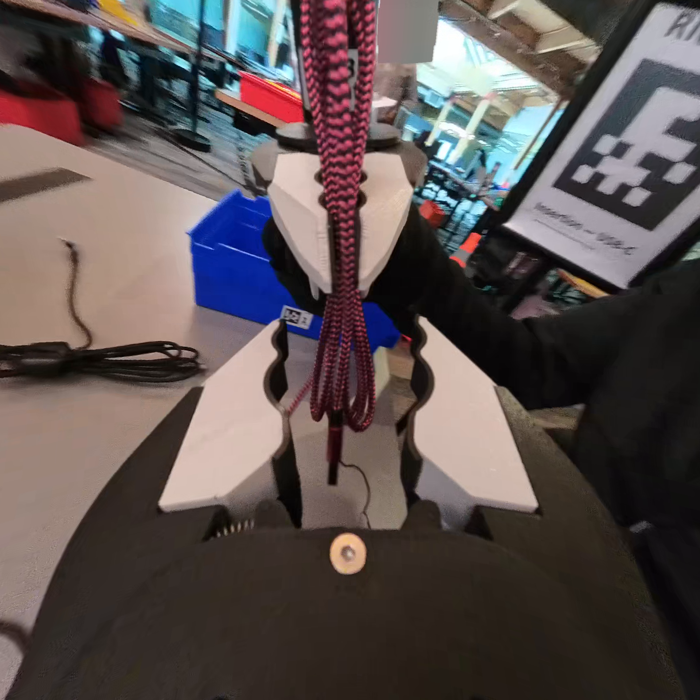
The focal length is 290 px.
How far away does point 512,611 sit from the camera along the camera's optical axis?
0.141 ft

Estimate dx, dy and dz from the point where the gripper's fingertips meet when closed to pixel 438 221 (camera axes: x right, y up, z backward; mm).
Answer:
(1312, 1900, -4226)

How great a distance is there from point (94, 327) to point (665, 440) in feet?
1.838

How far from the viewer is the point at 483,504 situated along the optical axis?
0.198ft

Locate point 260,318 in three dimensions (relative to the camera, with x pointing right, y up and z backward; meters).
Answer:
(-0.125, 0.044, -0.410)

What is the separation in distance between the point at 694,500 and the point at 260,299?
0.451m

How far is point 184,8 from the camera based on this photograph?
371.6cm

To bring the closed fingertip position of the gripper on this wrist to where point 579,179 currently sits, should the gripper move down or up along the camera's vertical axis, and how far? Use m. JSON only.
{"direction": "up", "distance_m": 0.239}

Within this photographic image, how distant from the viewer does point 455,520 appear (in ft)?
0.214

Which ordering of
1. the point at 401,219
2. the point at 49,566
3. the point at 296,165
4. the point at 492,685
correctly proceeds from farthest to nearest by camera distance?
the point at 49,566
the point at 296,165
the point at 401,219
the point at 492,685

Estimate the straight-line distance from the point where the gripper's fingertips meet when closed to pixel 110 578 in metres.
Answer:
0.122

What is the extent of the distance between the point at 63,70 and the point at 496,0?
598.2cm

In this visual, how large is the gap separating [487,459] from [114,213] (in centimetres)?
62.9

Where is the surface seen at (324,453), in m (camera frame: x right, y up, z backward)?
(-0.027, -0.109, -0.309)

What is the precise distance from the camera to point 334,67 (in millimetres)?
81

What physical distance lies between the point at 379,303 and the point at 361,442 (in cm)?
15.9

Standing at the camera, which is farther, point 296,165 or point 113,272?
point 113,272

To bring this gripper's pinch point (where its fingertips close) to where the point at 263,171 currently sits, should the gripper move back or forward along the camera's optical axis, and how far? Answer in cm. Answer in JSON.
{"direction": "back", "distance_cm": 1.9}

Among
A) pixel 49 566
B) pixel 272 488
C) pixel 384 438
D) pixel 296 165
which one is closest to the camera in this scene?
pixel 272 488

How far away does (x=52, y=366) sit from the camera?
0.246 m

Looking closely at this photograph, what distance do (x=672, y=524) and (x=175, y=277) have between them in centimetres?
58.6

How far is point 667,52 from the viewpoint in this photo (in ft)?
1.157

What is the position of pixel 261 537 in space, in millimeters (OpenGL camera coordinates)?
(-16, -33, -51)

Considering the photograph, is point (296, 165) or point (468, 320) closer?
point (296, 165)

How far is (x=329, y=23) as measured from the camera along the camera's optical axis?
77 millimetres

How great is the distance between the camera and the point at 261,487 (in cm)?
6.8
